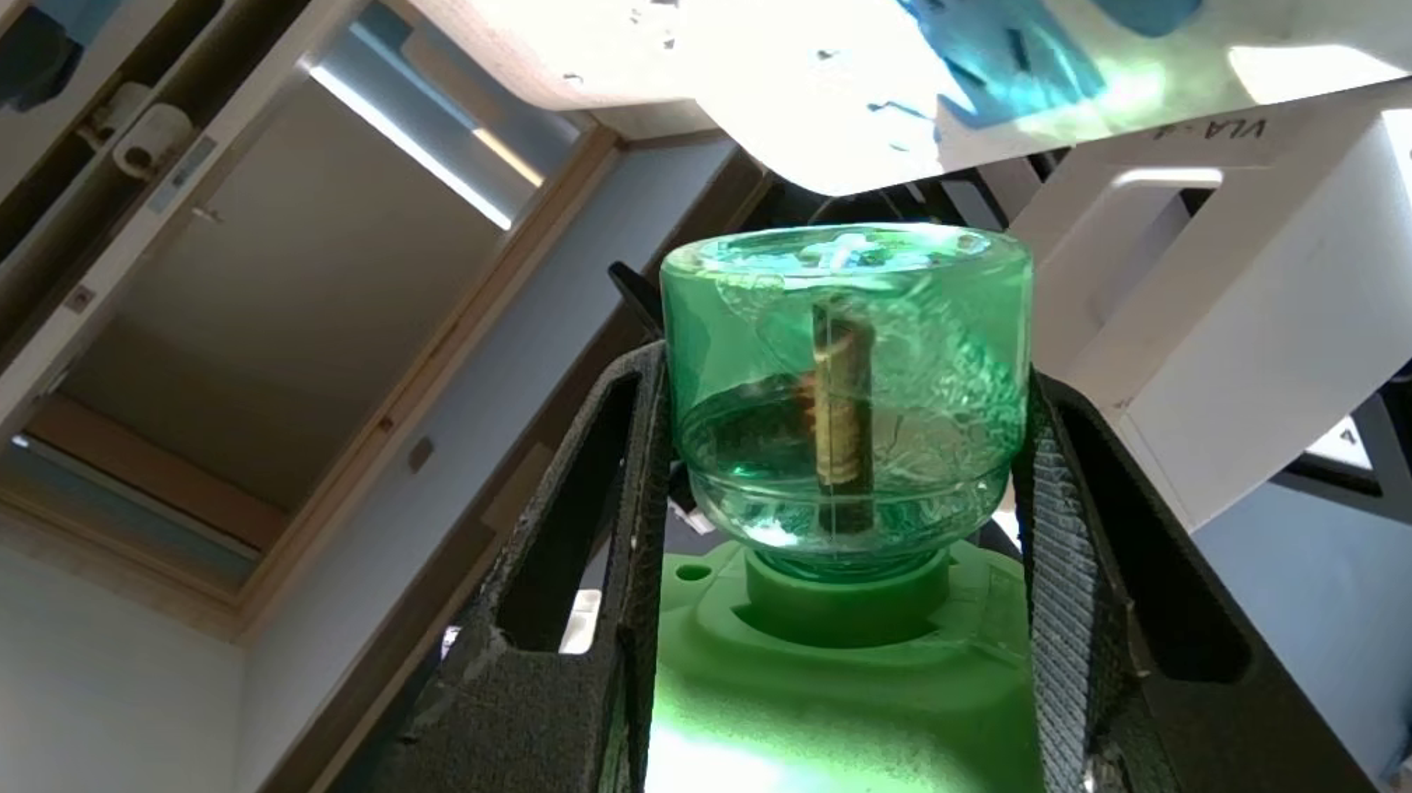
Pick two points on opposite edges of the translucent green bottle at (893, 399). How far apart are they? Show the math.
True size ≈ 4.6 cm
Edge pixels: (674, 415), (1026, 390)
Size in the image = √((1026 - 674)² + (415 - 390)²) = 353 px
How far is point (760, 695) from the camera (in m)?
0.116
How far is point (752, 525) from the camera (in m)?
0.117
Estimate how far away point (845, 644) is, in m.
0.121
